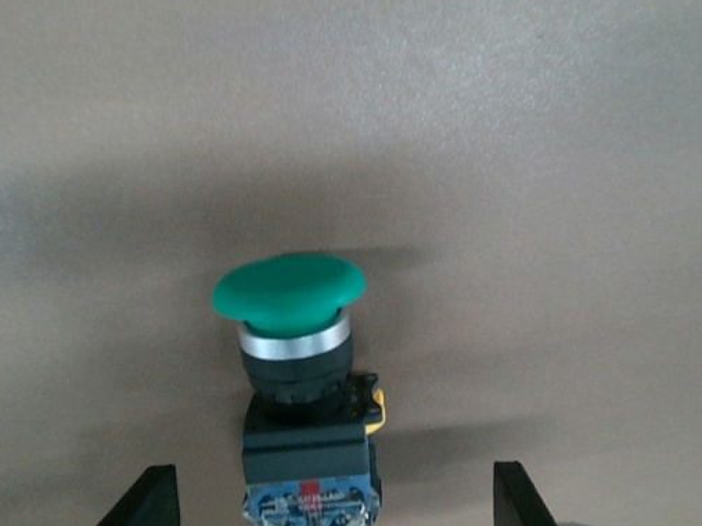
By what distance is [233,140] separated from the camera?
5.90 inches

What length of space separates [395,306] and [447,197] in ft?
0.12

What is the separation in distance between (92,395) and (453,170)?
129 millimetres

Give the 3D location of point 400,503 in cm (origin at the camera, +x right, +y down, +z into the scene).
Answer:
(1.7, 8.1, 17.8)

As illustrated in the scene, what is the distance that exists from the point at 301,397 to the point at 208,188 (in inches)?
2.51

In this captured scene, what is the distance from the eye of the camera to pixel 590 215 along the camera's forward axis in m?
0.15

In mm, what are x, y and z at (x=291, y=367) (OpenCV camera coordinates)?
(-15, 27, 139)

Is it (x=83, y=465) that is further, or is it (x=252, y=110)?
(x=83, y=465)

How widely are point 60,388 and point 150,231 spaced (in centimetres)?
5.9

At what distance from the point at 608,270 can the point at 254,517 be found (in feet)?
0.41

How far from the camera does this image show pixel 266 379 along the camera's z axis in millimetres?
141

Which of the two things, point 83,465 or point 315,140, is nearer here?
point 315,140

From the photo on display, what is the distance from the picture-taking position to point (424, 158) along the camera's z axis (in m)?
0.15

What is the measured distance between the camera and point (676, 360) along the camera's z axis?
16.6 centimetres

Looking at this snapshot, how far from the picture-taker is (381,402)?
160mm

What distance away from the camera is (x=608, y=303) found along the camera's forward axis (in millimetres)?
162

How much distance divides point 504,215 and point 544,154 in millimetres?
20

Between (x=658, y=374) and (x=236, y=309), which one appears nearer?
(x=236, y=309)

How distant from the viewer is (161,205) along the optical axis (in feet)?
0.51

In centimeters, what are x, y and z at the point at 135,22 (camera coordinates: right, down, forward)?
(-5.6, -6.3, 14.3)

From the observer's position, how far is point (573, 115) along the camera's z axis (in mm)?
149
